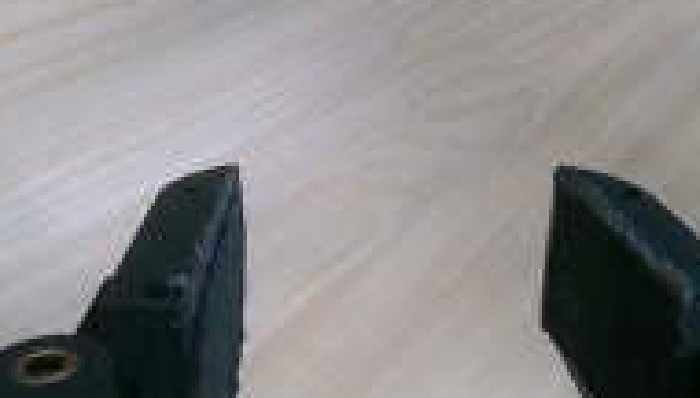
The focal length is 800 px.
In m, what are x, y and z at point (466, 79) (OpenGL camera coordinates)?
(0.054, 0.057, -0.378)

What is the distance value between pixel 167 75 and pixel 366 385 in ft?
0.464

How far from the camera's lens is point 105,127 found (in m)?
0.293

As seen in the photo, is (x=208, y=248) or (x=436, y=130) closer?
(x=208, y=248)

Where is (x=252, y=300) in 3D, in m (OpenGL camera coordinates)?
(-0.035, -0.036, -0.284)

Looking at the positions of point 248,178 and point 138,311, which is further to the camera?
point 248,178

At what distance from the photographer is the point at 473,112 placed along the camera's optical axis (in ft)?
1.212

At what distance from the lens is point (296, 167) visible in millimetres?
317

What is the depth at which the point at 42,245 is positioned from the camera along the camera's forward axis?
0.264m

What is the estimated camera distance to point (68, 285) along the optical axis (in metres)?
0.261

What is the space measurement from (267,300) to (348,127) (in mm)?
89

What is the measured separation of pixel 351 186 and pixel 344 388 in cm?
8.3

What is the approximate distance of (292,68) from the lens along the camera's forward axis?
0.340m

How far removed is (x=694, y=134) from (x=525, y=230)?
138 mm

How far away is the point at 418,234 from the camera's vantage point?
0.326 meters

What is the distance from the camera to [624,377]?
0.272ft

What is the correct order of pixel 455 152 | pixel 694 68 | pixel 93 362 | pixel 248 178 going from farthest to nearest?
1. pixel 694 68
2. pixel 455 152
3. pixel 248 178
4. pixel 93 362

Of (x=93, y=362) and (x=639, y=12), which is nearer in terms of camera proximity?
(x=93, y=362)

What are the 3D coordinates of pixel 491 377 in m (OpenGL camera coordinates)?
(0.054, -0.068, -0.308)

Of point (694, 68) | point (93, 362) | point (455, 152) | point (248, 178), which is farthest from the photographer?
point (694, 68)

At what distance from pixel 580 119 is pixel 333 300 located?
6.77 inches

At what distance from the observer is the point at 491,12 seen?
0.407 metres

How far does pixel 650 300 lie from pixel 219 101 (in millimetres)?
259
